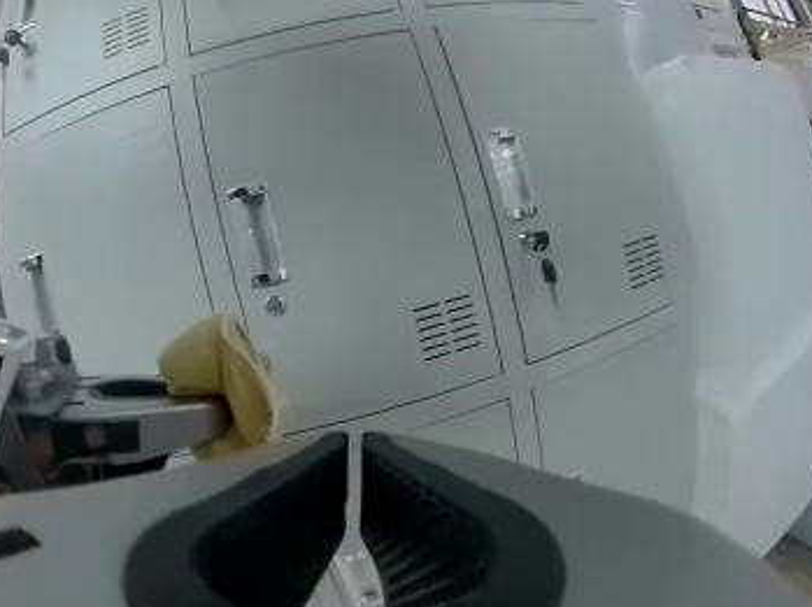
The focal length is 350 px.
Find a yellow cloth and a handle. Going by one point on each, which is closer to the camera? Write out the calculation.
Yellow cloth: pixel (212, 359), depth ≈ 20.8 cm
Handle: pixel (250, 203), depth ≈ 36.0 cm
Compare the depths: 20.8 < 36.0
Answer: yellow cloth
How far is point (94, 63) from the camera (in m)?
0.346
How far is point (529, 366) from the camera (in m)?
0.381
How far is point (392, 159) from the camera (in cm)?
37.0
